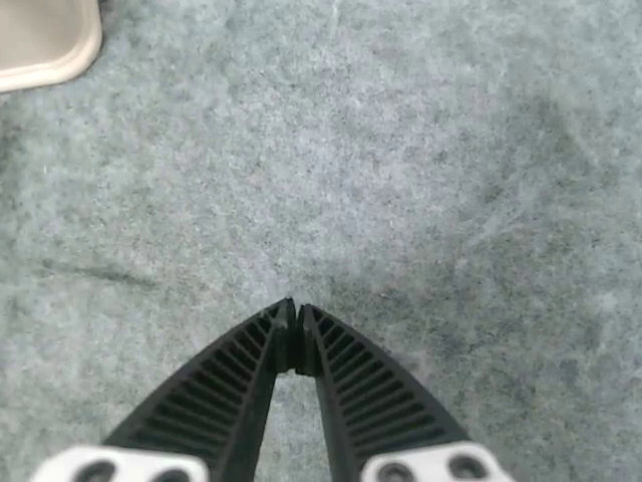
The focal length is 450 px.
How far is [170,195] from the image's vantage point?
161 millimetres

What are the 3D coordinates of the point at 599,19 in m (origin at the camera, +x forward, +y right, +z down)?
(0.172, 0.102, -0.084)

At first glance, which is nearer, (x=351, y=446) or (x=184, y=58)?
(x=351, y=446)

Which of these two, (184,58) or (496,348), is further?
(184,58)

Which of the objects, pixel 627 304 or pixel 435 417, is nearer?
pixel 435 417

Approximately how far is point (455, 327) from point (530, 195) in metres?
0.05

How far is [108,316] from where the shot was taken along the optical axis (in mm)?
153

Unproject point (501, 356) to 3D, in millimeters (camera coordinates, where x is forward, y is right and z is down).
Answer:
(149, 56, 38)

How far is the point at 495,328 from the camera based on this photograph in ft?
0.49

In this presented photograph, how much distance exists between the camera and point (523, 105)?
0.17 meters

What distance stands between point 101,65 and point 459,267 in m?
0.15

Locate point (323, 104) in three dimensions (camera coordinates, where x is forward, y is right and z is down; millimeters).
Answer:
(168, -3, -51)

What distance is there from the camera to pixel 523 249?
156 millimetres

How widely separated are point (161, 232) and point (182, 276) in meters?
0.02

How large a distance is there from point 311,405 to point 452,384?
0.152ft

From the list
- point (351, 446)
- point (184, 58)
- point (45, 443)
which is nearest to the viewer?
point (351, 446)

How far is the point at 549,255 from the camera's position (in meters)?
0.16

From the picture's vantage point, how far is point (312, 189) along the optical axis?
0.532ft

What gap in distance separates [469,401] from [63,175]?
0.16m

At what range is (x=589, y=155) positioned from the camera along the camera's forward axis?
0.16 metres

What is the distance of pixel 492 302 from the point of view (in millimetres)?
153

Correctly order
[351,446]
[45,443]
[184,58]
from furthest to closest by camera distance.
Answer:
[184,58] → [45,443] → [351,446]

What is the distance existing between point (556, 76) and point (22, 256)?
7.93 inches
